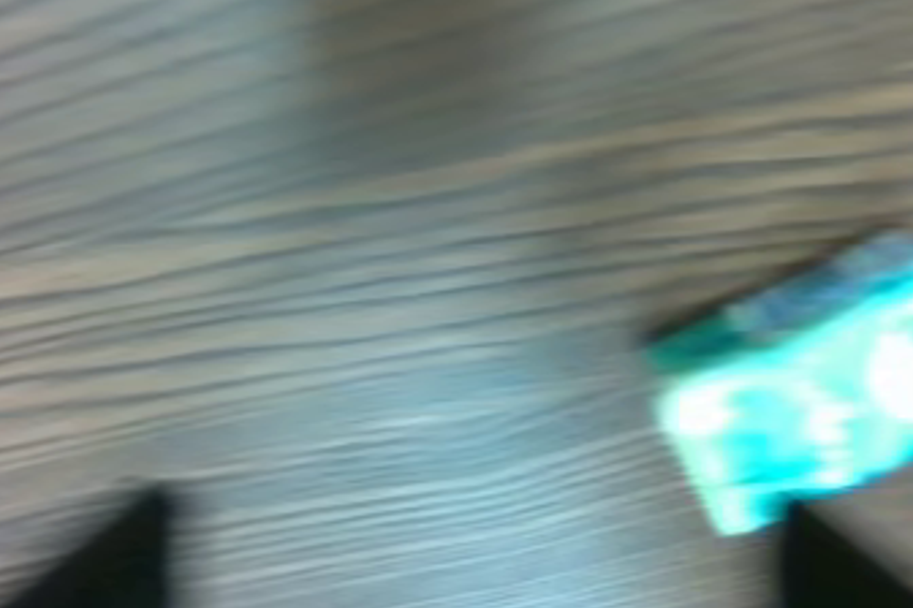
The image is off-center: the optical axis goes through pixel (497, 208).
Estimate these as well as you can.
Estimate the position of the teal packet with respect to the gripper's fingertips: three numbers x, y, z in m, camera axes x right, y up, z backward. (0.077, -0.005, -0.111)
